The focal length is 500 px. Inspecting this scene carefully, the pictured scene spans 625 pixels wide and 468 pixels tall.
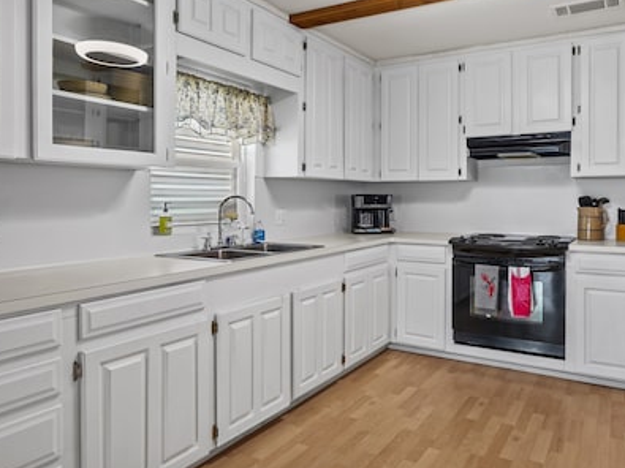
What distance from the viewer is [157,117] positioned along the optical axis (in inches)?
93.1

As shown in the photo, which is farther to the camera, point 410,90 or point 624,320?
point 410,90

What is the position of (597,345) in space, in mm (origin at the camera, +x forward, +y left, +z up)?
(2985, -1798, -703)

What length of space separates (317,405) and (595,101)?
2.72 meters

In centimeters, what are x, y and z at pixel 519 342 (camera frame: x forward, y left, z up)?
(322, -139, -72)

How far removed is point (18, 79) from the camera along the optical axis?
1898mm

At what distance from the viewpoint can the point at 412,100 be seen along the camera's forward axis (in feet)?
13.2

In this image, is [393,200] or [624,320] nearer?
[624,320]

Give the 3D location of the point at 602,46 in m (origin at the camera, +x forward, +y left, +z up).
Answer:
(3.17, -1.99, 1.29)

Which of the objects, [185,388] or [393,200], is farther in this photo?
[393,200]

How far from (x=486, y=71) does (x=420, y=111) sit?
605 millimetres

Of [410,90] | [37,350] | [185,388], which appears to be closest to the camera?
[37,350]

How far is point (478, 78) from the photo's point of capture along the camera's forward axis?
3.67 meters

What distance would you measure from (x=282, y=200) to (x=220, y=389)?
1.66m

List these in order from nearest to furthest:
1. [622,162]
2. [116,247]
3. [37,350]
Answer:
[37,350] → [116,247] → [622,162]

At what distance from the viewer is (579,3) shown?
108 inches

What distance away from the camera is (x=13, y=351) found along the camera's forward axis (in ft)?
5.29

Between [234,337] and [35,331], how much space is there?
2.99 ft

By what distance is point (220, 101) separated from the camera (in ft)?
9.89

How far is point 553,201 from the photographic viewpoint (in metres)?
3.65

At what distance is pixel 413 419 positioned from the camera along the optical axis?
2671 mm

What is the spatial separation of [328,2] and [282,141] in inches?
36.9

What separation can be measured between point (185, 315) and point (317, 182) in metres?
2.10
